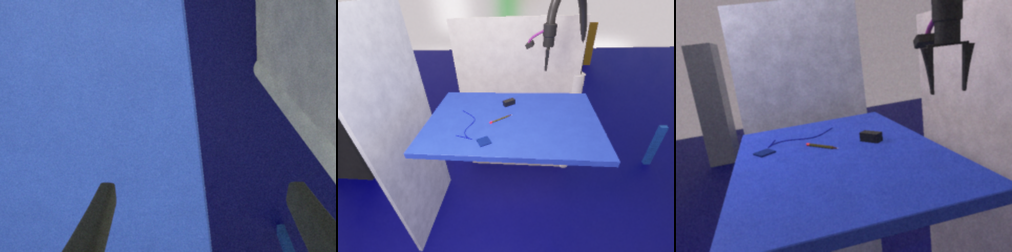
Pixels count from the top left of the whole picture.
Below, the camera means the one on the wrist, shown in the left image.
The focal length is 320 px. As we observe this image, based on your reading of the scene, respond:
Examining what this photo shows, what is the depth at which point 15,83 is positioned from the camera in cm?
27.0

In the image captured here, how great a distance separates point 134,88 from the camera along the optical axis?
0.878 feet

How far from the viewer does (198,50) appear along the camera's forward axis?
1068 millimetres

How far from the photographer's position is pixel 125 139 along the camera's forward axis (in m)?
0.289

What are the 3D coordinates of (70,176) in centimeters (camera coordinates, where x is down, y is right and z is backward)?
(4.9, -9.5, -30.9)

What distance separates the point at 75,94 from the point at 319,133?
472 mm

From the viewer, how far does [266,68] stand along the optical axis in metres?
0.952

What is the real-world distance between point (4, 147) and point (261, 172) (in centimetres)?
111.1

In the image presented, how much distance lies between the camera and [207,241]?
0.337 m

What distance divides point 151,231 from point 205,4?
84.8 centimetres

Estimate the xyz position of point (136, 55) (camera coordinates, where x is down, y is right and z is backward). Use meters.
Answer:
(-0.057, -0.025, -0.256)

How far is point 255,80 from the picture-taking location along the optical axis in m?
1.105

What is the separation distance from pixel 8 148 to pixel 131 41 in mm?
156

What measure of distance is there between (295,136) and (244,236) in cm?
52.2

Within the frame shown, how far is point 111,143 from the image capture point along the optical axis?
291mm

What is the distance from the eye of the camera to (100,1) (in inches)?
9.43

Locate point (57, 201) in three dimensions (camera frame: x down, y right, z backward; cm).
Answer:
(7.6, -11.2, -32.2)

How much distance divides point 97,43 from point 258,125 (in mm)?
1007

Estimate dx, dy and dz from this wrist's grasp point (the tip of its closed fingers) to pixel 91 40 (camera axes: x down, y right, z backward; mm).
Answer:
(-96, -75, -117)
